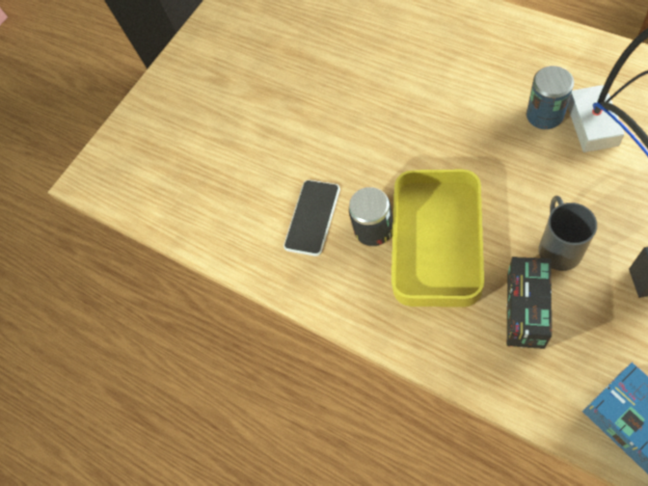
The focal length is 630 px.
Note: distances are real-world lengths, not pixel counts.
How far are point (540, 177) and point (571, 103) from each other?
16.9 cm

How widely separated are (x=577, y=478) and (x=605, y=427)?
0.762 m

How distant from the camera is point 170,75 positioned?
56.77 inches

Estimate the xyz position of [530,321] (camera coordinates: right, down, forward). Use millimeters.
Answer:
(332, 126, 991)

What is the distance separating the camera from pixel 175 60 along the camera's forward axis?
4.789 feet

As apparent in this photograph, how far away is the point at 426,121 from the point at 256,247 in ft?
1.420

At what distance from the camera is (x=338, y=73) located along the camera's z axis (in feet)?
4.488

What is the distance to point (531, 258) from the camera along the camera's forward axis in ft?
3.394

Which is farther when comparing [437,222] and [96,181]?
[96,181]

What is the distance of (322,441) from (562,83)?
44.95 inches

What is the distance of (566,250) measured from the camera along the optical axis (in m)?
1.021

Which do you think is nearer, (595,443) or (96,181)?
(595,443)

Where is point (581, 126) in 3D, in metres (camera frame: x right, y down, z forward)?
(0.492, -0.222, 1.172)

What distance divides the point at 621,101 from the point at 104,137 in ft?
3.563

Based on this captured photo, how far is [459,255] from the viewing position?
114.1 centimetres

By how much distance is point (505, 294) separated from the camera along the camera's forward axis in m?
1.098

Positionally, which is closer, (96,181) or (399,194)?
(399,194)

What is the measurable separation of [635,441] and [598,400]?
0.246 ft

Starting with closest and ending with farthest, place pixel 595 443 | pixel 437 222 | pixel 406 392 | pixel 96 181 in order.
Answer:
pixel 595 443 → pixel 437 222 → pixel 96 181 → pixel 406 392

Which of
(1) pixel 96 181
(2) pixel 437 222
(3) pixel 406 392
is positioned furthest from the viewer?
(3) pixel 406 392

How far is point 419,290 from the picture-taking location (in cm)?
112.4

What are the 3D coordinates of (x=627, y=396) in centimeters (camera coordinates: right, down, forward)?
(46.2, 23.5, 93.2)

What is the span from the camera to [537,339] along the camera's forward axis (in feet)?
3.294
